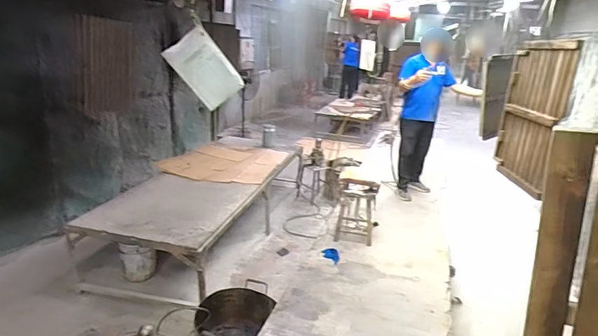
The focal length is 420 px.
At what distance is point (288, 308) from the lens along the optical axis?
2540 millimetres

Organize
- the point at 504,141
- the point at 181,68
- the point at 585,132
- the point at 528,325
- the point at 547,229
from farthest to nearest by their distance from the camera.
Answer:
the point at 504,141
the point at 181,68
the point at 528,325
the point at 547,229
the point at 585,132

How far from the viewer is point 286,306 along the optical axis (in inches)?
100.05

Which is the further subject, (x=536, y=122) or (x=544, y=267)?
(x=536, y=122)

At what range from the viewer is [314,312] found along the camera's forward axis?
2.518m

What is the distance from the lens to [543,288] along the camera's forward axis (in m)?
0.706

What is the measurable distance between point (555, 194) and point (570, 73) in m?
1.633

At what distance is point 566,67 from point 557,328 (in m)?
1.679

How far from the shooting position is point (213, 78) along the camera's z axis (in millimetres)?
1110

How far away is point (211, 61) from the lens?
1.094 m

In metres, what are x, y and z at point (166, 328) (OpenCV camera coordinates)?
(-0.821, 0.994, 2.602)

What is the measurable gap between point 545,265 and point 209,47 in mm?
884

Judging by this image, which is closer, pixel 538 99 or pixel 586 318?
pixel 586 318

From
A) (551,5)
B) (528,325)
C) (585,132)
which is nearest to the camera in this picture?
(585,132)

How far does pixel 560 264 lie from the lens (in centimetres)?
67.4

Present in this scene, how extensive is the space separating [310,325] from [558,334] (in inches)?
73.08

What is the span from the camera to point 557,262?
676mm

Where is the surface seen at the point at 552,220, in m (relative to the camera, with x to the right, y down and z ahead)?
(0.405, 0.085, 0.674)

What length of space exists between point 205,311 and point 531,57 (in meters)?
2.498

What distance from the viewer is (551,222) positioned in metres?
0.675

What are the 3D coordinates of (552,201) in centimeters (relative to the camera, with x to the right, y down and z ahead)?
(40.3, 5.4, 67.0)

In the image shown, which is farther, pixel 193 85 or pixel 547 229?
pixel 193 85

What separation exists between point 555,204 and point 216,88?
2.689ft
